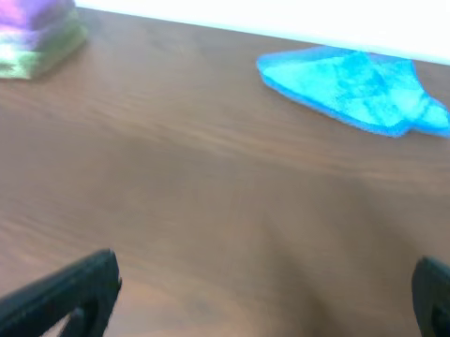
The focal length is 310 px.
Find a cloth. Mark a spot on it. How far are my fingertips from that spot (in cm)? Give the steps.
Where the fingertips would meet: pixel (262, 278), depth ≈ 9.5 cm
Cloth: pixel (361, 87), depth ≈ 43.9 cm
Forward = object depth − fingertip depth = 43.9 − 9.5 = 34.4 cm
Right of the fingertips ≈ 14.2 cm
Down from the fingertips ≈ -15.0 cm
Total distance = √(forward² + right² + down²) = √(34.4² + 14.2² + (-15.0)²) = 40.1 cm
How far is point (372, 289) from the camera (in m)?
0.272
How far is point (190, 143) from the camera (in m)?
0.385
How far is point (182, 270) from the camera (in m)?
0.275
